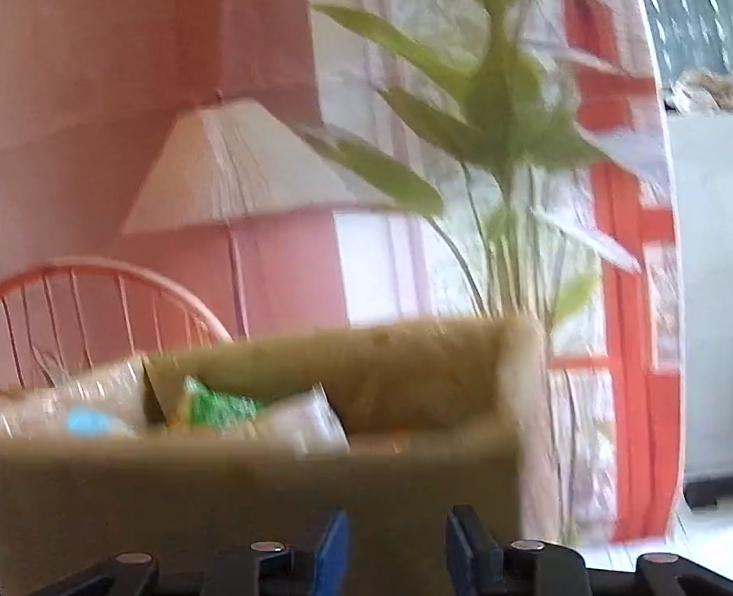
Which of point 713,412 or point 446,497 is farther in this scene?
point 713,412

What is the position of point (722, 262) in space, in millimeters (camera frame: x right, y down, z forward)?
(918, -115, 1387)

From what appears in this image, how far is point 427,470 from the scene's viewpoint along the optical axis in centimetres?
17.7

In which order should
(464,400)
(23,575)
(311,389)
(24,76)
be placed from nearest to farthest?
(23,575) < (464,400) < (311,389) < (24,76)

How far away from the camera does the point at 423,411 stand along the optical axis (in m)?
0.370

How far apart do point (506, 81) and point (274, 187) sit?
26.1 cm

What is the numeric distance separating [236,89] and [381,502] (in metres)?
0.503

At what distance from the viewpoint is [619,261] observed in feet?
2.038

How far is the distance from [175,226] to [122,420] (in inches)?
10.02

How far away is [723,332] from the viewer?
139.8cm

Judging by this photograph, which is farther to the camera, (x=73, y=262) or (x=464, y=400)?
(x=73, y=262)

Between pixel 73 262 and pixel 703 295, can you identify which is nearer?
pixel 73 262

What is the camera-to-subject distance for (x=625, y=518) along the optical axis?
2.119 ft

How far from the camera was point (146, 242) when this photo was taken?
592 mm

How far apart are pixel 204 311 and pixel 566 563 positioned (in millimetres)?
557

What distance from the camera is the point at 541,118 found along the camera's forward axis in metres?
0.600

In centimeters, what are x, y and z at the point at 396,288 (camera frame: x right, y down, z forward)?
(3.0, -1.0, 61.5)

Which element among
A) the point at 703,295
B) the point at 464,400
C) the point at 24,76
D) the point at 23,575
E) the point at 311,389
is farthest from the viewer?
the point at 703,295

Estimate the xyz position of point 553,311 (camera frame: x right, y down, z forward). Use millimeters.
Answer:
(195, 12, 616)

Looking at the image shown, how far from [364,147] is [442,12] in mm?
170

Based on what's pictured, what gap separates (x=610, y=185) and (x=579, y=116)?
3.23 inches

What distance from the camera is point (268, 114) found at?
586 millimetres

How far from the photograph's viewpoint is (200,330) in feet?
1.988
